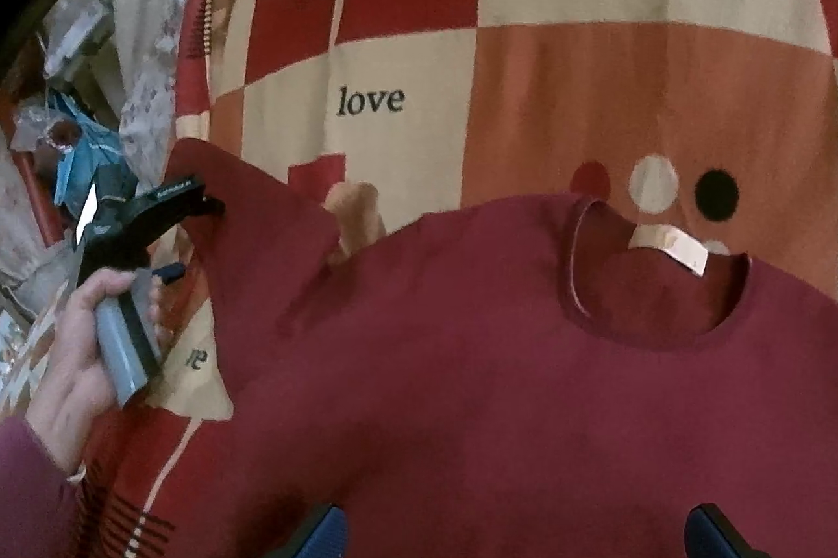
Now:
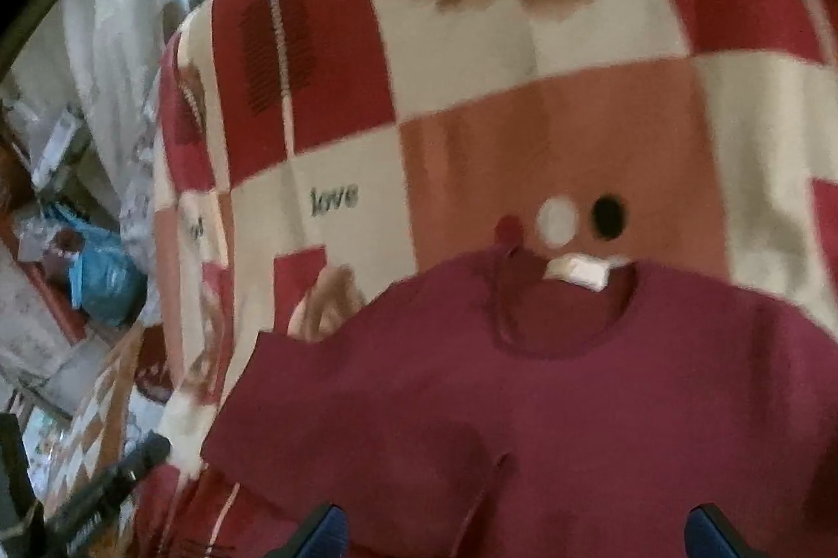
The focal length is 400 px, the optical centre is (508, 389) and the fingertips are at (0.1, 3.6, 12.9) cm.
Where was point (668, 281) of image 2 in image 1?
[785, 286]
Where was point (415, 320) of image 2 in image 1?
[451, 265]
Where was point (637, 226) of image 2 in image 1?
[745, 215]
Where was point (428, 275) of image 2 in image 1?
[477, 212]
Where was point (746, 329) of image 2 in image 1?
out of view
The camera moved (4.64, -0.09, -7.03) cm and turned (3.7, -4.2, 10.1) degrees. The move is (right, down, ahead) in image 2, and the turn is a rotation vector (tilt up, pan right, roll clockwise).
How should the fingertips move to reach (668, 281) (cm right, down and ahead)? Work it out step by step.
Match in image 1: (785, 286)
Lens distortion: too large to triangulate
Estimated depth ≈ 24.1 cm
Right of the camera ≈ 10.5 cm
Down from the camera ≈ -7.1 cm
Offset = (right, down, depth) − fingertips = (10.5, -7.1, 24.1) − (0.1, 3.6, 12.9) = (10.4, -10.7, 11.2) cm
Would the fingertips close on that exact spot? no
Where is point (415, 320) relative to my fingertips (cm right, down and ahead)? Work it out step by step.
Match in image 1: (451, 265)
Lens distortion: small
With the camera's turn undone = (451, 265) rotated by (-3.7, 4.2, -10.1) degrees = (463, 303)
Disparity in x = 463 − 415 = 48 px
Pixels from centre = 463 − 508 = -45 px
Depth = (focal length × move right − pixels from centre × move ahead) ÷ disparity = (400 × 4.64 − (-45) × (-7.03)) ÷ 48 = (1856 − 316.35) ÷ 48 = 1539.65 ÷ 48 = 32.1 cm
Right of the camera ≈ -7.7 cm
Down from the camera ≈ -5.7 cm
Offset = (right, down, depth) − fingertips = (-7.7, -5.7, 32.1) − (0.1, 3.6, 12.9) = (-7.8, -9.3, 19.2) cm
Would the fingertips close on that exact spot? no
